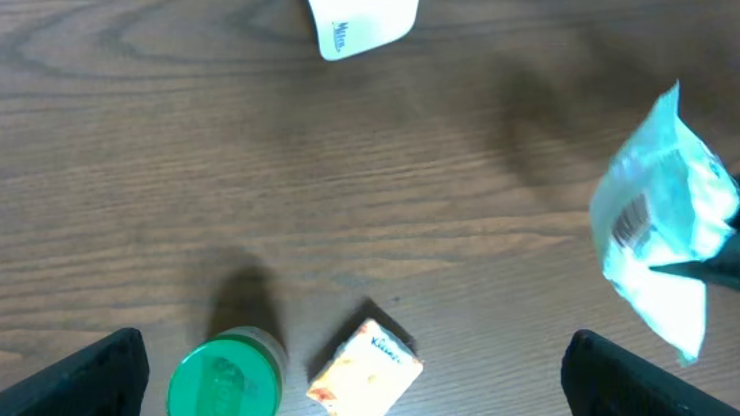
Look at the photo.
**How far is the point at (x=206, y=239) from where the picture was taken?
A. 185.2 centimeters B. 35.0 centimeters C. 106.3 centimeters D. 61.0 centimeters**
B

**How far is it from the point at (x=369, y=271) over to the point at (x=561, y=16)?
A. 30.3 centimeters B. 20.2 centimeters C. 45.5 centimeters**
A

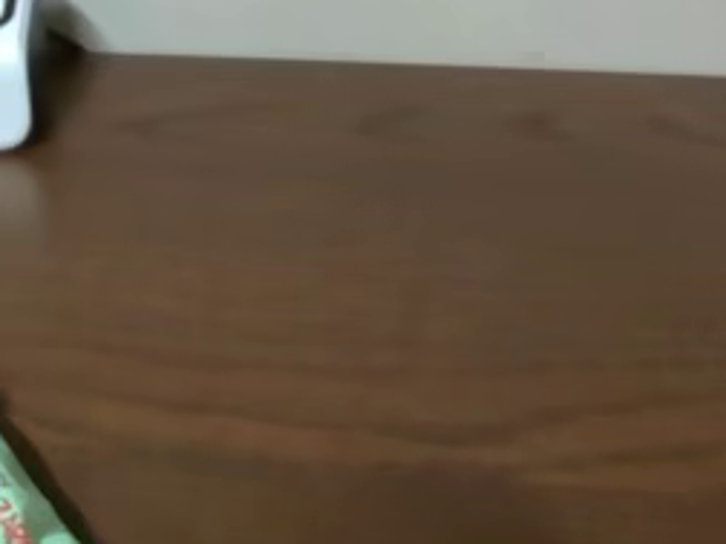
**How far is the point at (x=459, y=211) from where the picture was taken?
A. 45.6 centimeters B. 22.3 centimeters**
A

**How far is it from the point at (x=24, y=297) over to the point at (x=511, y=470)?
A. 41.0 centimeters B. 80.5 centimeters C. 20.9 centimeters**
C

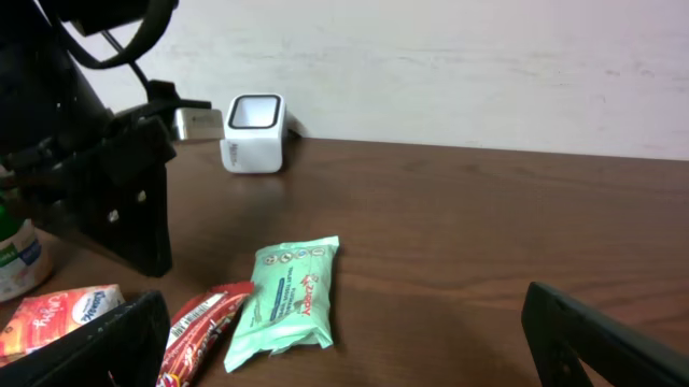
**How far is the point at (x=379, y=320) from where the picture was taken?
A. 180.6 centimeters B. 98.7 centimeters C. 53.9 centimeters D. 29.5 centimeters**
D

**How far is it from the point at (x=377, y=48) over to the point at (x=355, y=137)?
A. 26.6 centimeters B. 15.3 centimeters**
B

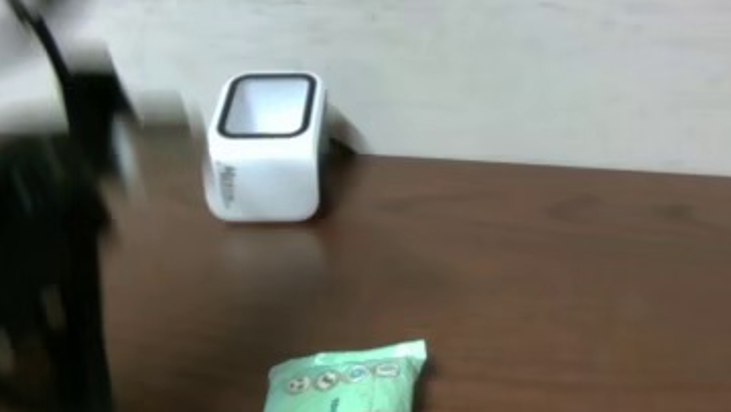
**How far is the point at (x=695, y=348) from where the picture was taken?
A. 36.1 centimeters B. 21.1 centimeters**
A

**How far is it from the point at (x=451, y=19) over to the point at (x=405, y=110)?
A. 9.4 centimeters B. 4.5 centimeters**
A

